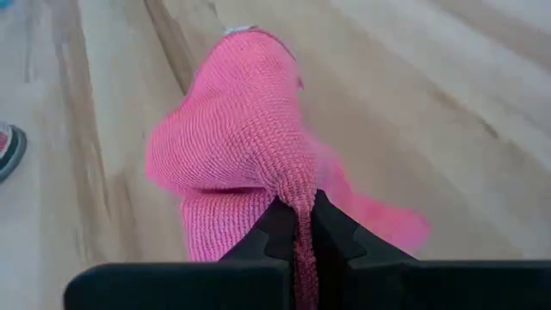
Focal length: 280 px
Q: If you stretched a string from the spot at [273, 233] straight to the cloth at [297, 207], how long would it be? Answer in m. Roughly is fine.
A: 0.02 meters or so.
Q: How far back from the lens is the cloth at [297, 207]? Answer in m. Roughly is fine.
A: I'd estimate 0.09 meters.
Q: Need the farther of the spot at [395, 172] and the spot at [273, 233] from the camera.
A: That's the spot at [395, 172].
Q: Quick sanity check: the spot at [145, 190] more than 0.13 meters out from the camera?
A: yes
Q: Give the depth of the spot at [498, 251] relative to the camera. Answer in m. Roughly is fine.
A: Its depth is about 0.13 meters.
